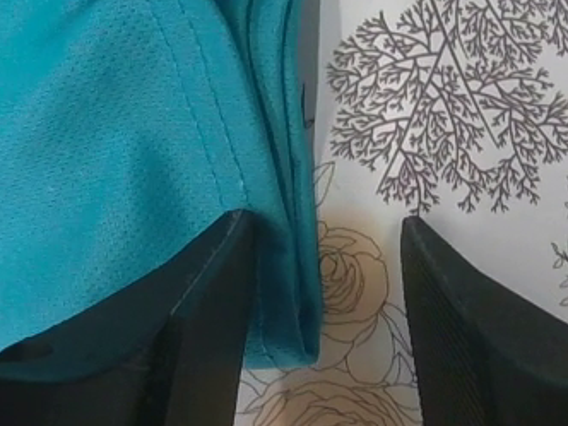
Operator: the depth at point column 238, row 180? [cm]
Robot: around 14.7 cm
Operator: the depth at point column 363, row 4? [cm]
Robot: around 14.6 cm
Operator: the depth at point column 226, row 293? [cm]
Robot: around 11.5 cm
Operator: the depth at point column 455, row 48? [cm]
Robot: around 14.4 cm
